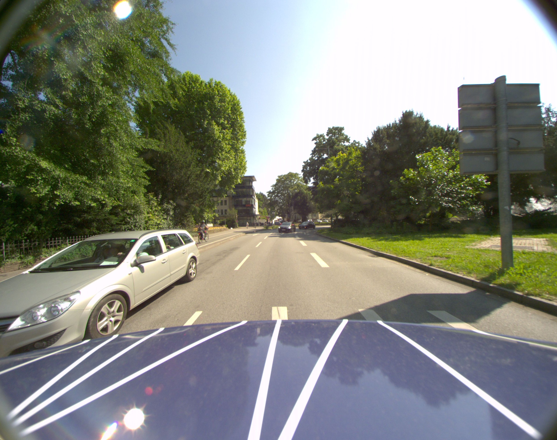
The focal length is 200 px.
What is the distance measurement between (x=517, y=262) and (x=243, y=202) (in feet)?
237

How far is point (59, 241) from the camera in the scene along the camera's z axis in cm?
952

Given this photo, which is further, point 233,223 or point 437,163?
point 233,223

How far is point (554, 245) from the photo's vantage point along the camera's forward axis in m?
8.03

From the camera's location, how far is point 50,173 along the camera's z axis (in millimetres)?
6593

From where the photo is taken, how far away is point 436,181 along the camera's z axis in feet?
45.3

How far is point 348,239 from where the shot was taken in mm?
14369

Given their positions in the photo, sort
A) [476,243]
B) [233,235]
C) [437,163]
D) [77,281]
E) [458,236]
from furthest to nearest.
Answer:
[233,235], [437,163], [458,236], [476,243], [77,281]

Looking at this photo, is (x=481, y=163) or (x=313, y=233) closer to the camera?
(x=481, y=163)

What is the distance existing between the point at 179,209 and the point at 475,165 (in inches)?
751

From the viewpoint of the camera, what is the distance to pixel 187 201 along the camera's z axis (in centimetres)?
1801

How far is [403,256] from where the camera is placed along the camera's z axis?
7652 mm

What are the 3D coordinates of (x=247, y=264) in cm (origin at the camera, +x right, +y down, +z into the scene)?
(-132, 170, 794)

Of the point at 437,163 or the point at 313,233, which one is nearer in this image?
the point at 437,163

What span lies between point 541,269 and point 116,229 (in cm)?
1746

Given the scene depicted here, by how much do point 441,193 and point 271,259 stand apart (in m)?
16.1

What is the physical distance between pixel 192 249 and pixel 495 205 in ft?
87.8

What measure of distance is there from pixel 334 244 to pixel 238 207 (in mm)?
58970

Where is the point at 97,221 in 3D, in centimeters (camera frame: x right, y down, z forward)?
(-1012, -5, 1083)

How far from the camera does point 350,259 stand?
8311mm

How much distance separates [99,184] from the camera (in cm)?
860

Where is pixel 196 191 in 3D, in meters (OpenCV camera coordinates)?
(-7.80, -2.86, 18.28)

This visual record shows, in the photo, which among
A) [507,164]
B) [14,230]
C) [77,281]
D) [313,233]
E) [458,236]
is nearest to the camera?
[77,281]
